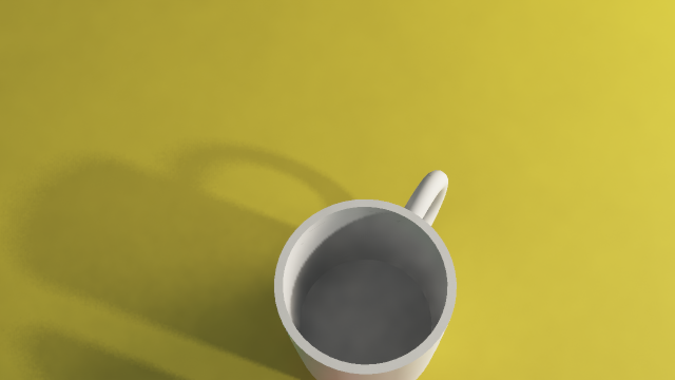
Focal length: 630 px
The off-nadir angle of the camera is 27°.
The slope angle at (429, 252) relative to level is 90°.
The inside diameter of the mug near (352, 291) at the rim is 68 mm.
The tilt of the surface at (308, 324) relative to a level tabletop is 0°.
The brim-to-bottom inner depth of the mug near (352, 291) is 63 mm.
